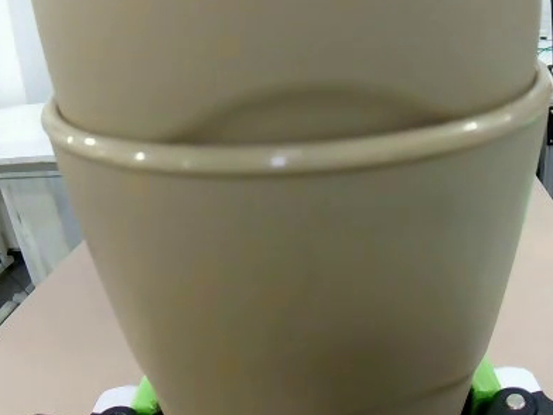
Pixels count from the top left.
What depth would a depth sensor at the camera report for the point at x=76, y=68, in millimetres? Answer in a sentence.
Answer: The depth is 58 mm.
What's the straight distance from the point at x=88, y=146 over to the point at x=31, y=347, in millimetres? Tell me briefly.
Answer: About 456 mm, straight-line.
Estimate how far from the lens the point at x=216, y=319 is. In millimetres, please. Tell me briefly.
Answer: Approximately 69 mm.
